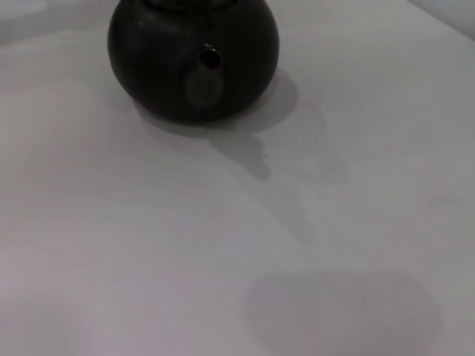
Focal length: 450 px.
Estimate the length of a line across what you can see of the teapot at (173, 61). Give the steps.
Real span ≈ 12.4 cm
Endpoints: (110, 61), (277, 61)
Apparent span = 277 − 110 = 167 px
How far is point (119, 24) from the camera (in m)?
0.321
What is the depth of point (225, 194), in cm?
30.3
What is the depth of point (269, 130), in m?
0.353
